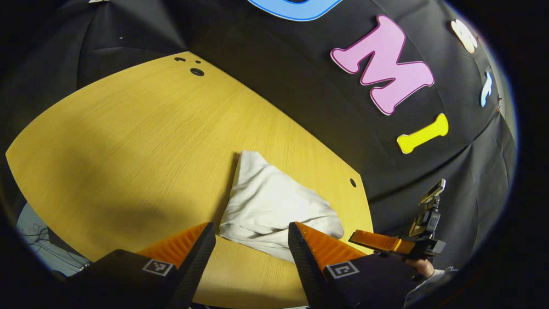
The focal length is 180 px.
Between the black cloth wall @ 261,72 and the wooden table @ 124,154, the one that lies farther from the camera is the black cloth wall.
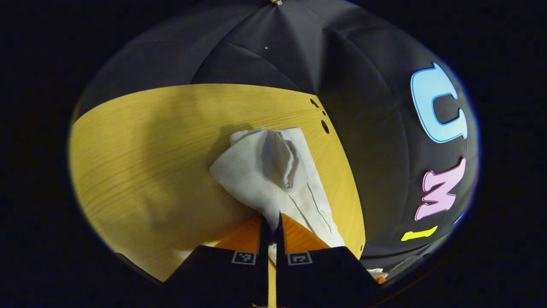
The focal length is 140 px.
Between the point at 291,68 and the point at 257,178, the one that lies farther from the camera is the point at 291,68.
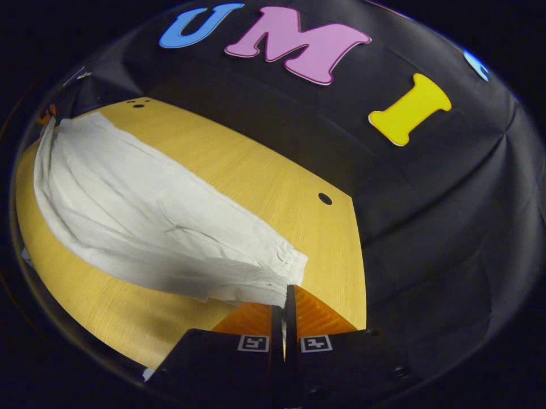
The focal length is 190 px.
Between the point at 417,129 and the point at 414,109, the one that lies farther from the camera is the point at 417,129.
